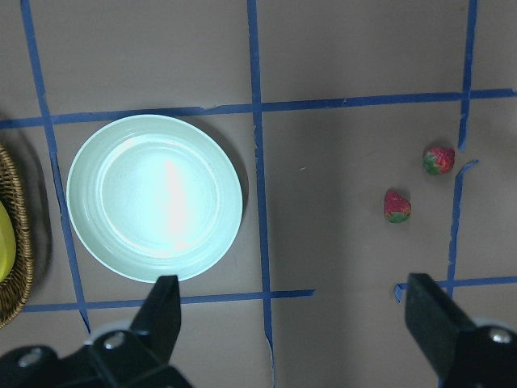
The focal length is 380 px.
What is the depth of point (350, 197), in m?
0.458
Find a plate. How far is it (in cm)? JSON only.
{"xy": [155, 194], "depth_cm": 44.4}
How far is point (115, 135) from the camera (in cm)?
41.8
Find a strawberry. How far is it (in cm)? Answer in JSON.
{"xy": [397, 206], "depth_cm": 43.6}
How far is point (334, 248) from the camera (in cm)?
47.4
